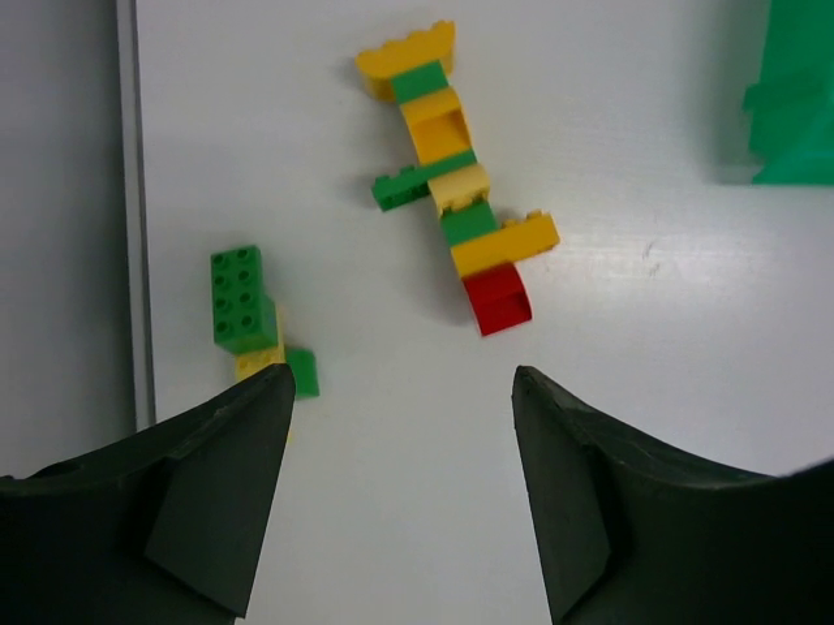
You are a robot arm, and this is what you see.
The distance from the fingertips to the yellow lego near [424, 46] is 0.23 meters.
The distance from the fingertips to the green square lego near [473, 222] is 0.18 meters.
